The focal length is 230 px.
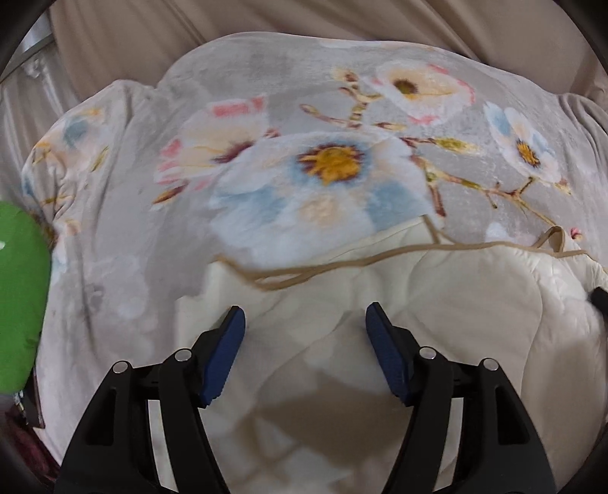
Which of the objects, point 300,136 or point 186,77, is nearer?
point 300,136

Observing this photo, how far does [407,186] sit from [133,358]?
1.041 ft

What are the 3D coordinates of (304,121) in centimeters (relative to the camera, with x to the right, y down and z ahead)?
(0.1, -16.1, 26.7)

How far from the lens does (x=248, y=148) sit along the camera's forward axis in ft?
0.859

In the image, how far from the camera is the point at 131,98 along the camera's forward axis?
1.153ft

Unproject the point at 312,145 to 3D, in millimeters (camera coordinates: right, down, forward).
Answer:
(11, -117, 249)

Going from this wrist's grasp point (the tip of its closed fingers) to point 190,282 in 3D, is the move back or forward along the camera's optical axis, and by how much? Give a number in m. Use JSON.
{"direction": "forward", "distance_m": 0.062}

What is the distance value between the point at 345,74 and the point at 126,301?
429 mm

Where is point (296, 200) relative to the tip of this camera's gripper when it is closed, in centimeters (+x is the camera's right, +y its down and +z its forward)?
(-0.6, -8.1, 8.8)

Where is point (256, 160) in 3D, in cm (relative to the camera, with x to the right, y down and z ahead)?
(-5.3, -10.0, 25.0)

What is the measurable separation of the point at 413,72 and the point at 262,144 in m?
0.274

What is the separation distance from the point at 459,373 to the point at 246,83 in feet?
1.415

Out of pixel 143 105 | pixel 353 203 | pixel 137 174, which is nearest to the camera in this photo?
pixel 353 203

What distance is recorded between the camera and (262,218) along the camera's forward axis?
214mm

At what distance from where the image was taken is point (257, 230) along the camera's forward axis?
209mm

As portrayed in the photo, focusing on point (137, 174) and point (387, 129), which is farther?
point (137, 174)

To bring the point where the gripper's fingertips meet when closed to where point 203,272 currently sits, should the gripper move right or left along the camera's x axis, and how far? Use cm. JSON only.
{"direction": "left", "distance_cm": 8.9}

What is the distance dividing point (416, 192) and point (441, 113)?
15.6 centimetres

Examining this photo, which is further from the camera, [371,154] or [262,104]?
[262,104]

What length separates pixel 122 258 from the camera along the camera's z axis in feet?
0.715

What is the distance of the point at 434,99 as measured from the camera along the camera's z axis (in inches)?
9.69

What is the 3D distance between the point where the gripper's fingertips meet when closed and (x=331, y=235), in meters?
0.085

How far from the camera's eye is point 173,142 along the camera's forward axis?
29.2 cm

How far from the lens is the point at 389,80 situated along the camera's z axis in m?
0.267

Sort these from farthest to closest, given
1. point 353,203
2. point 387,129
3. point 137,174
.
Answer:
point 137,174, point 387,129, point 353,203

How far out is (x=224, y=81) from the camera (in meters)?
0.310

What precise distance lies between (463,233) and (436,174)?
73 mm
